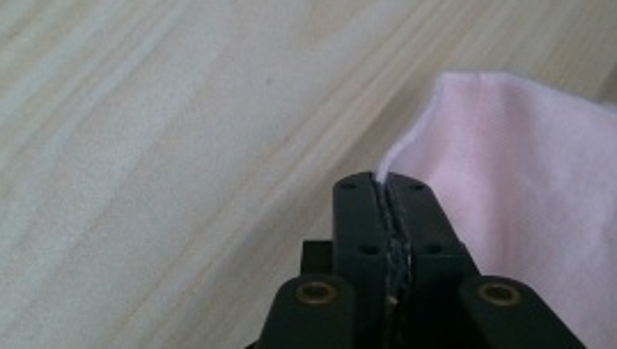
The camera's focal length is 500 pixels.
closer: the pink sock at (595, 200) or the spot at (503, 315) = the spot at (503, 315)
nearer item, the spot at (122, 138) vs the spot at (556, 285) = the spot at (556, 285)
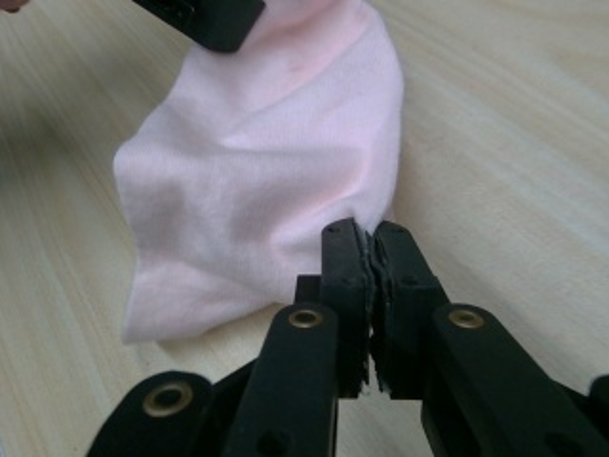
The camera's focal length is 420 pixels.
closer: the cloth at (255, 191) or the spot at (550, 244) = the cloth at (255, 191)
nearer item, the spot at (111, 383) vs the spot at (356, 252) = the spot at (356, 252)
